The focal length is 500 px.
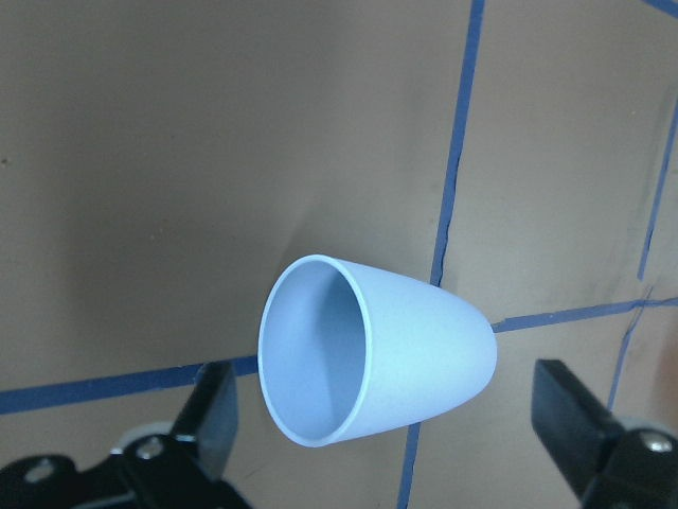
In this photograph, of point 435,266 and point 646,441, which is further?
point 435,266

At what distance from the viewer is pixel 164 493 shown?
0.083 metres

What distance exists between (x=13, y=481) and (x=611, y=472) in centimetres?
10.9

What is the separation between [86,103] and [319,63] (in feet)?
0.291

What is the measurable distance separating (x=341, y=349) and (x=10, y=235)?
0.140 m

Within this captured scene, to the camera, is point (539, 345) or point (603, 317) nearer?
point (539, 345)

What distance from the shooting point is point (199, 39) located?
175 millimetres

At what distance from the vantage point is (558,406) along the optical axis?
0.412ft

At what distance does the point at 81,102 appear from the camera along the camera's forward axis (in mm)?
161

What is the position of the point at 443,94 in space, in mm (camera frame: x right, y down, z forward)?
(46, -77, 240)

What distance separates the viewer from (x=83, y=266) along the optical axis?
174mm

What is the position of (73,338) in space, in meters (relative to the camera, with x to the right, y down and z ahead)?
(-0.099, 0.031, 0.178)

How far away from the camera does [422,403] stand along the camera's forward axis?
19.0 cm

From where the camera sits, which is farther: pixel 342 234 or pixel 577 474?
pixel 342 234

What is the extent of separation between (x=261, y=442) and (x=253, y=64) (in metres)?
0.168

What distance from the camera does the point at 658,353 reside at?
447 mm

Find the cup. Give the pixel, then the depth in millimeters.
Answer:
[403, 360], 174 millimeters

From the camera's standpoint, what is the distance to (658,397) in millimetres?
472
